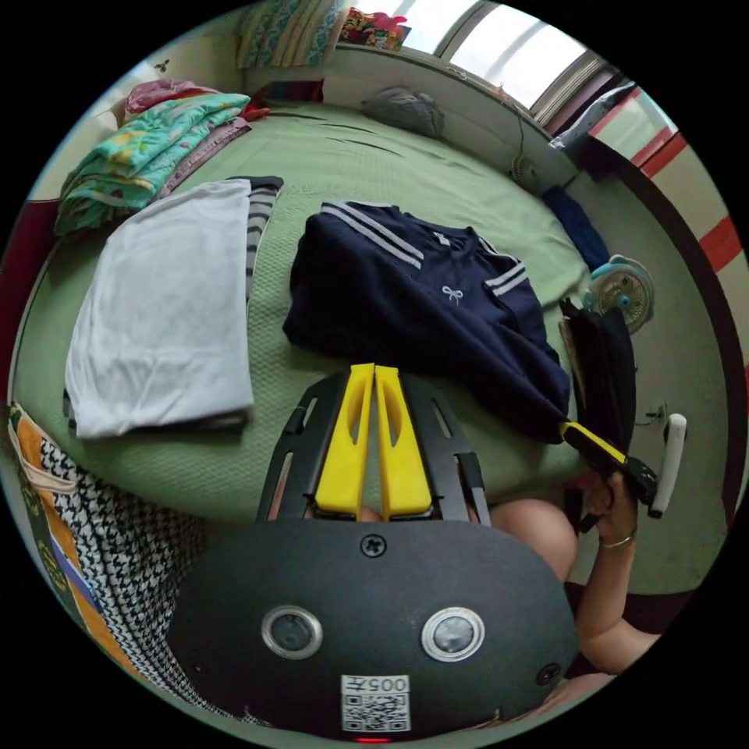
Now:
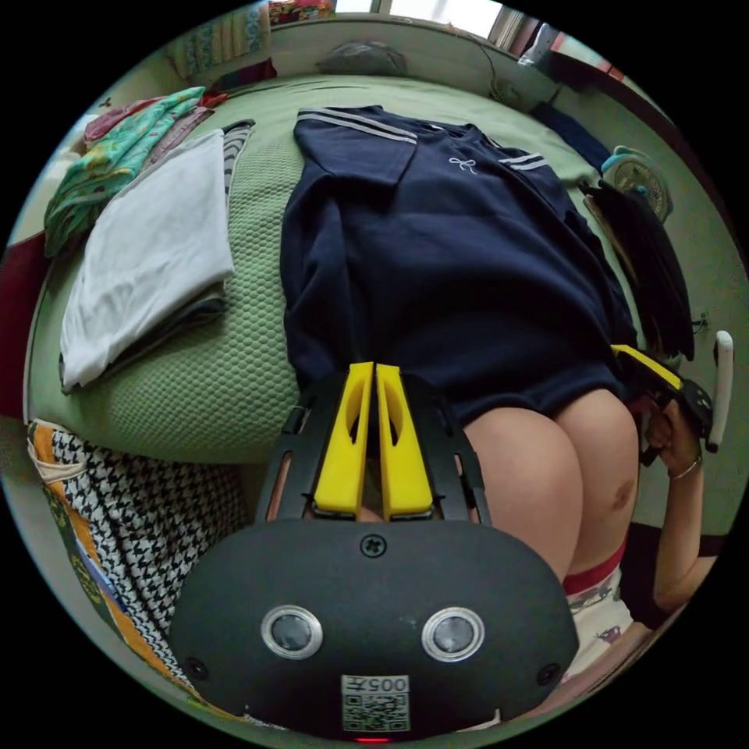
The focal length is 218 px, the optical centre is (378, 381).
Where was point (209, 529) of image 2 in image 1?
[175, 549]
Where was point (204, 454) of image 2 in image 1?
[207, 516]
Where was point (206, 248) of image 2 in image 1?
[228, 375]
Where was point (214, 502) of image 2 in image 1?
[182, 526]
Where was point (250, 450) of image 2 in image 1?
[247, 521]
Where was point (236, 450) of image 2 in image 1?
[236, 519]
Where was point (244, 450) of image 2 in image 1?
[243, 521]
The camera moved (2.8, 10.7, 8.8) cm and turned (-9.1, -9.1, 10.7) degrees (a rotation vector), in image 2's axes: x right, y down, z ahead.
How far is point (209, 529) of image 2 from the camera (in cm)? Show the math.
Match in image 1: (175, 549)
Lens distortion: too large to triangulate
Depth: about 35.6 cm
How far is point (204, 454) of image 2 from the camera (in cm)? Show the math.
Match in image 1: (207, 516)
Lens distortion: too large to triangulate
Depth: about 18.9 cm
